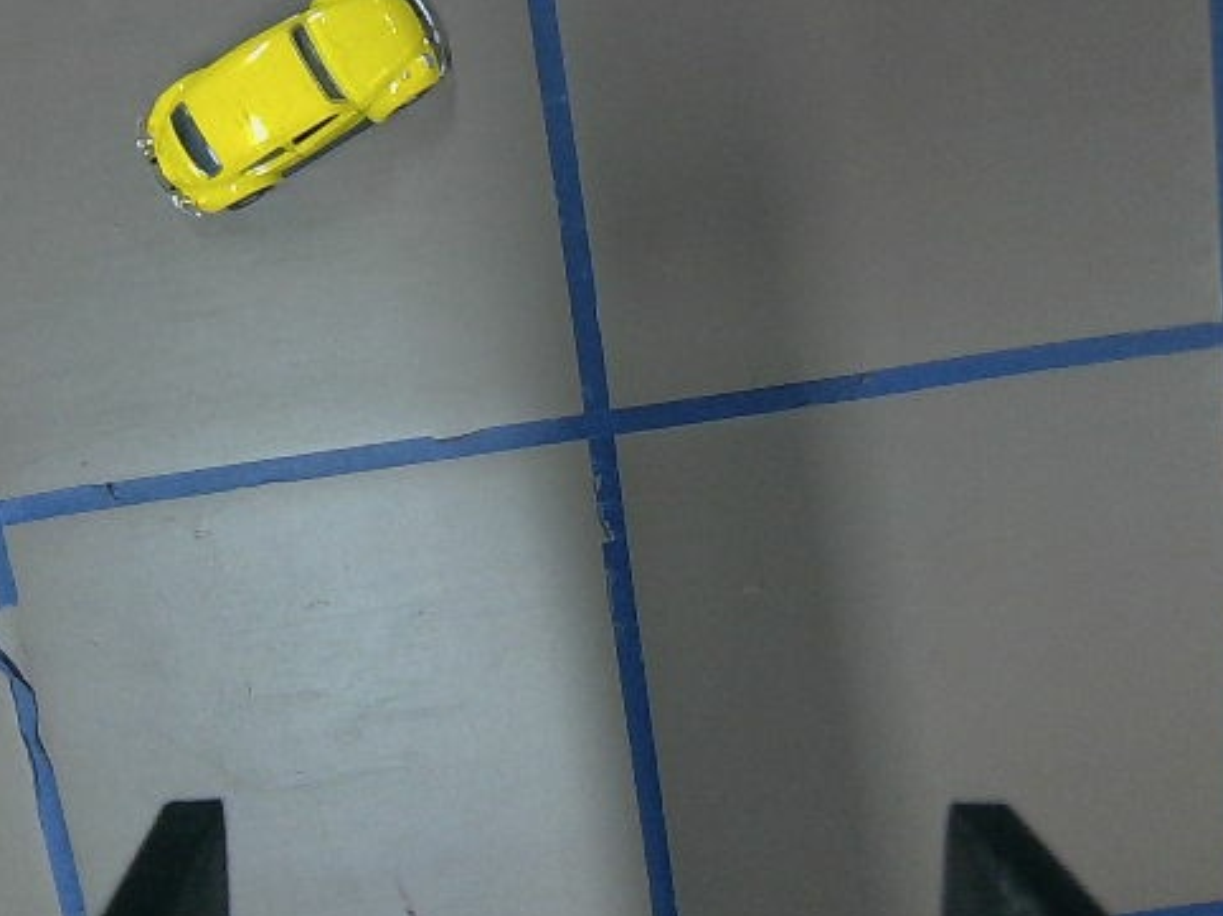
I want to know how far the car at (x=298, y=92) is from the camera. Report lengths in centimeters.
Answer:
39.6 cm
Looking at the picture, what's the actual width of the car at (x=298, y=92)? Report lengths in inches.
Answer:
1.7 in
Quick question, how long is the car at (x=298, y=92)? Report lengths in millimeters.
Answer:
111 mm
